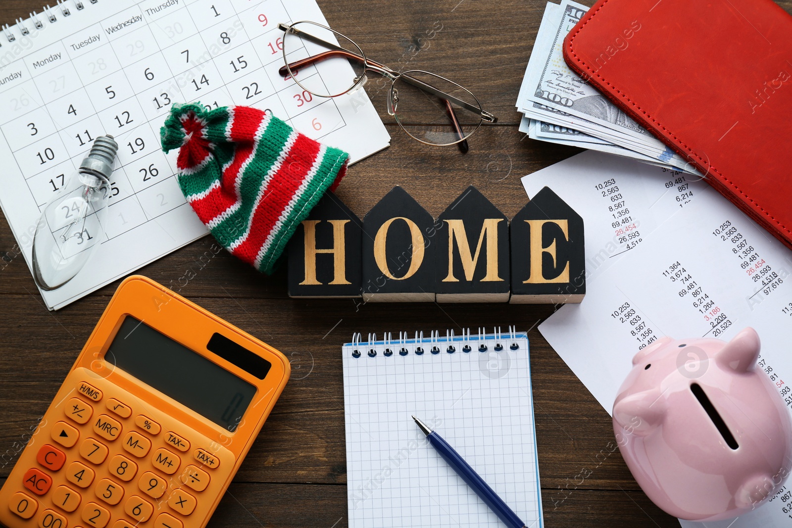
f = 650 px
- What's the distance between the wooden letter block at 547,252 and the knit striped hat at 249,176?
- As the crow flies, the wooden letter block at 547,252 to the knit striped hat at 249,176 is 17.8 cm.
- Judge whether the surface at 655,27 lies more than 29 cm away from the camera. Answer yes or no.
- Yes
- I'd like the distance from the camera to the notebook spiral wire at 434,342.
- Measured from the camera, the notebook spiral wire at 434,342 is 38.9 cm away.
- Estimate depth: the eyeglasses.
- From the viewpoint of this photo, the eyeglasses is 40.2 cm away.
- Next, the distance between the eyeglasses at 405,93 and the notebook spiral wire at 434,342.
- Going straight from the eyeglasses at 405,93 to the notebook spiral wire at 434,342 covers 15.5 cm.
